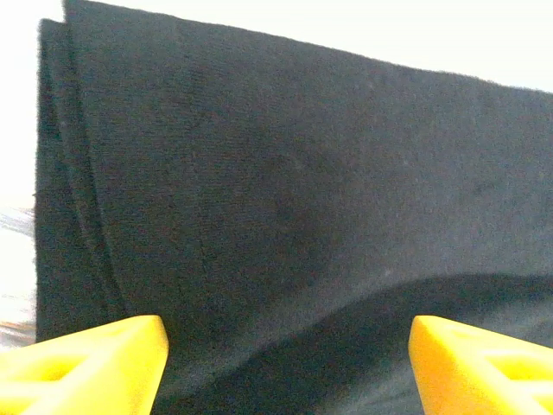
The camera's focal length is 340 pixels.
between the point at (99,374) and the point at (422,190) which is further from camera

My answer is the point at (422,190).

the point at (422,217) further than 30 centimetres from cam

No.

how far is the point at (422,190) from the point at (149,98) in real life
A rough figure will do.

~10 centimetres

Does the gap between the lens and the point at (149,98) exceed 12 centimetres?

No.

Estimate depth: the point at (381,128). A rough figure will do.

It's about 12 centimetres away.

